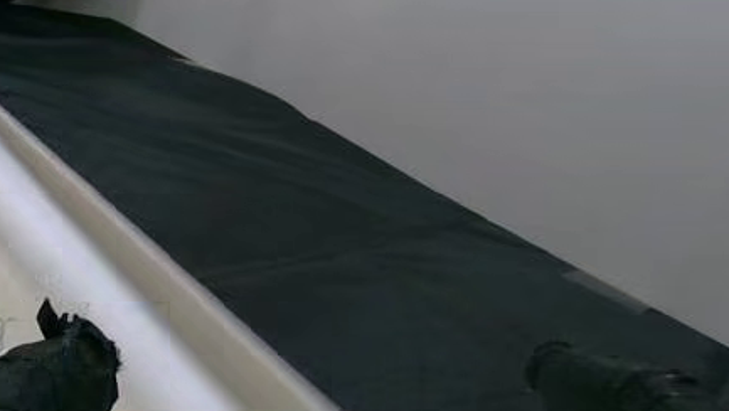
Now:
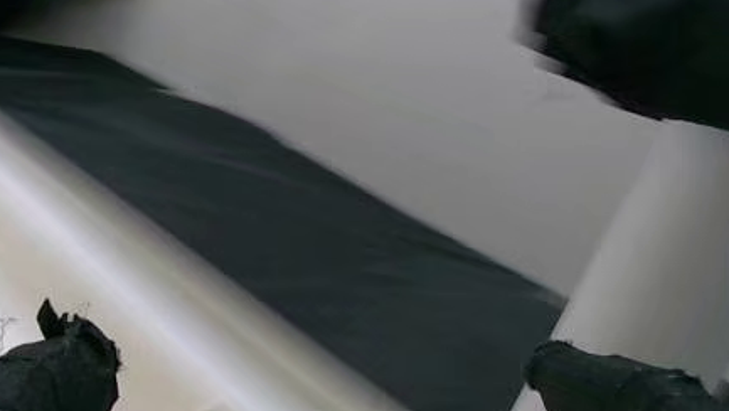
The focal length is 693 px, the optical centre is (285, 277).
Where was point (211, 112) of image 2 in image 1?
[229, 82]
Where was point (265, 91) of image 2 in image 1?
[285, 60]
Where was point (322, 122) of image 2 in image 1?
[344, 92]
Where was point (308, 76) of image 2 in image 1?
[330, 45]
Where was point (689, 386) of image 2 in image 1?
on the gripper
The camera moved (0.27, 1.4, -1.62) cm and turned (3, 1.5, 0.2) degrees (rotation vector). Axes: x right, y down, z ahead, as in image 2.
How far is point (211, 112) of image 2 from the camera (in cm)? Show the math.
Match in image 1: (229, 82)
Lens distortion: small
Corrected for the turn = (229, 82) rotated by (-3, -1.5, -0.2) degrees = (211, 120)
Shift in y = 120 - 112 = 8 px, too small to triangulate
Depth: about 80.3 cm
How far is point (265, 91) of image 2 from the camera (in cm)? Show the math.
Match in image 1: (285, 60)
Lens distortion: small
Corrected for the turn = (285, 60) rotated by (-3, -1.5, -0.2) degrees = (266, 99)
Shift in y = 99 - 91 = 8 px, too small to triangulate
Depth: about 81.5 cm
